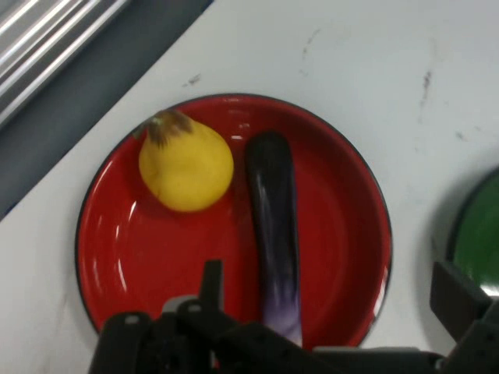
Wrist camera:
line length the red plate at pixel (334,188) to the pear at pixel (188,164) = 0.12 m
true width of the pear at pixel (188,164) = 0.08 m
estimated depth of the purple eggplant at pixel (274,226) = 0.37 m
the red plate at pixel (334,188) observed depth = 0.39 m
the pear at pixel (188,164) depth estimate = 0.36 m
